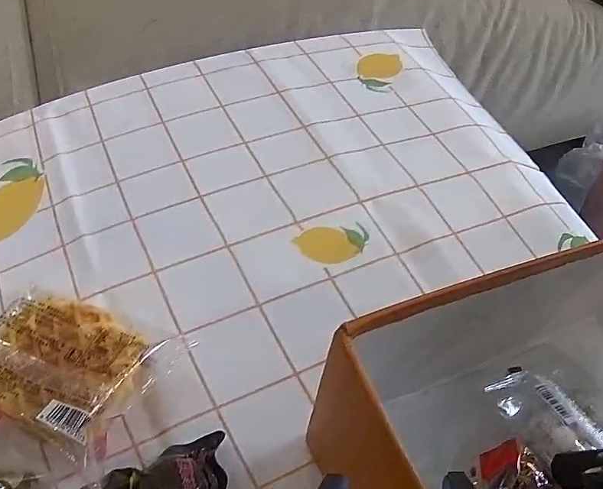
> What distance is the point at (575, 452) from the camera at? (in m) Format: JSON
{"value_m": 0.223}
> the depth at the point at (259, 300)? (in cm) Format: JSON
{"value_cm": 33.4}
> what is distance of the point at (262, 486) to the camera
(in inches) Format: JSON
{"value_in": 10.5}
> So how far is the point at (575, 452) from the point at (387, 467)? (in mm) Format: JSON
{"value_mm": 103}
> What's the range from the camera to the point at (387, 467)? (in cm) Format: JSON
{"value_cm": 18.2}
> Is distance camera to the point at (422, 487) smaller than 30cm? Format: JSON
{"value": true}
